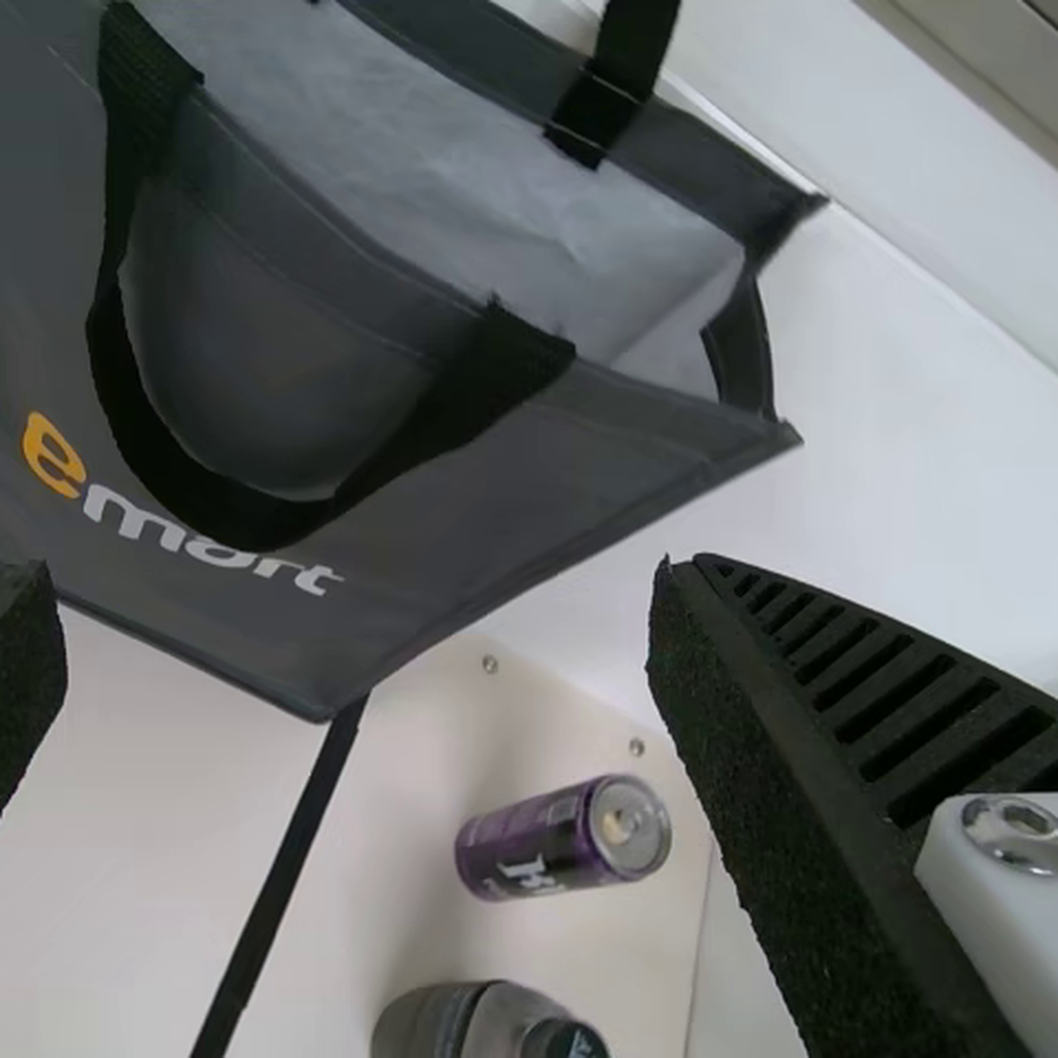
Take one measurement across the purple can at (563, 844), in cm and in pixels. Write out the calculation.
True span ≈ 5.3 cm
Edges: (555, 793), (571, 889)
Span in the image = √((571 - 555)² + (889 - 793)²) = 97 px
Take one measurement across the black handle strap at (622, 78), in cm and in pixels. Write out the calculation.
True span ≈ 2.4 cm
Edges: (589, 62), (651, 93)
Span in the image = √((651 - 589)² + (93 - 62)²) = 69 px
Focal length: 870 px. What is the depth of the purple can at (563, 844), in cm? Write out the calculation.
Distance from the camera = focal length · true span / span in the image = 870 · 5.3 / 97 = 47.5 cm
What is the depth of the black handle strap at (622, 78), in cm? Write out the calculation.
Distance from the camera = focal length · true span / span in the image = 870 · 2.4 / 69 = 30.3 cm
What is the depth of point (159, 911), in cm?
48.5
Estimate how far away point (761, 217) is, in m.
0.330
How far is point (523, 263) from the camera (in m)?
0.372
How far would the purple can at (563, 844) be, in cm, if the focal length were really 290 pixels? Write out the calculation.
Distance from the camera = focal length · true span / span in the image = 290 · 5.3 / 97 = 15.8 cm
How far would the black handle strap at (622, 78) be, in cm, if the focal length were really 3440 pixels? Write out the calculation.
Distance from the camera = focal length · true span / span in the image = 3440 · 2.4 / 69 = 119.7 cm
